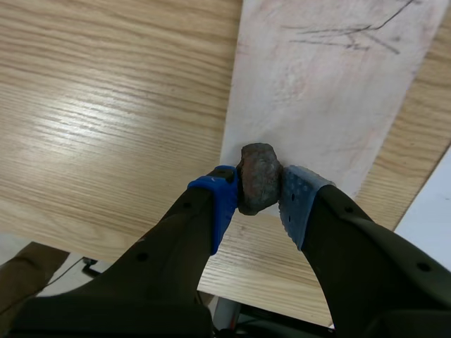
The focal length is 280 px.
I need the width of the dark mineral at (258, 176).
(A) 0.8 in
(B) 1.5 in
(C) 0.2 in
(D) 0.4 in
(A)
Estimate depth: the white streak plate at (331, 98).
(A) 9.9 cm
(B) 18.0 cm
(A)
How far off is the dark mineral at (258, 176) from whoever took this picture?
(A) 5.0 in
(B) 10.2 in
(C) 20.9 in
(A)
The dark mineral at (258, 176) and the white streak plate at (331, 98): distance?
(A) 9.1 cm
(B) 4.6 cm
(B)
